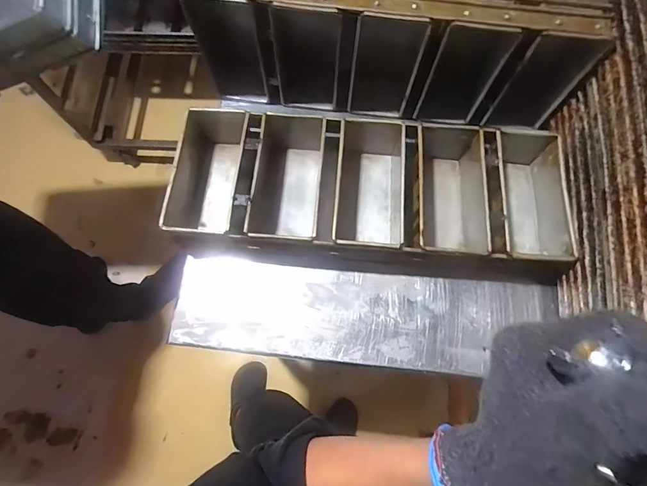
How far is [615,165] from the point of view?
0.483 m

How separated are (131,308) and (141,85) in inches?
36.91

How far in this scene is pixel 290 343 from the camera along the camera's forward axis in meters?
0.580

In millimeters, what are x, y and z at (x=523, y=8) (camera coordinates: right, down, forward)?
(269, -315, 506)

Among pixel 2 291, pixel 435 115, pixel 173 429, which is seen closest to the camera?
pixel 435 115

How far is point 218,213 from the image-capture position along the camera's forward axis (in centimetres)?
64.5

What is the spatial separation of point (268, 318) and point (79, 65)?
4.066 ft

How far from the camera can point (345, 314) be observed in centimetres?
59.2

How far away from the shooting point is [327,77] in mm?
633

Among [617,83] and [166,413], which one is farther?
[166,413]

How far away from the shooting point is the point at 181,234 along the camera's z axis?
565 millimetres

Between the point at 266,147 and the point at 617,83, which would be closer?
the point at 617,83

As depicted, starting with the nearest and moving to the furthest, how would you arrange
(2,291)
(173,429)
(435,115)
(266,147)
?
(266,147)
(435,115)
(2,291)
(173,429)

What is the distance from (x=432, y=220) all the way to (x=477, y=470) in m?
0.475

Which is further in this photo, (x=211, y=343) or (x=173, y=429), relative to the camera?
(x=173, y=429)

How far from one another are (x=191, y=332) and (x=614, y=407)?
1.802 feet

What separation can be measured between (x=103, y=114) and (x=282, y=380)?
1205 millimetres

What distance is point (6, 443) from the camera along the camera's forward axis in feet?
4.597

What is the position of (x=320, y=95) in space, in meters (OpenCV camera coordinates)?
(-0.005, -0.262, 0.669)

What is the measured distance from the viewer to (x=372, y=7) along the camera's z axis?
1.677 feet

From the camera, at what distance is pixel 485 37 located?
647 millimetres

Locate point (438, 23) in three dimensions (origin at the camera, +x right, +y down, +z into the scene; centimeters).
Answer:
(15.4, -29.4, 50.3)

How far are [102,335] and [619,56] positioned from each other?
5.541 ft
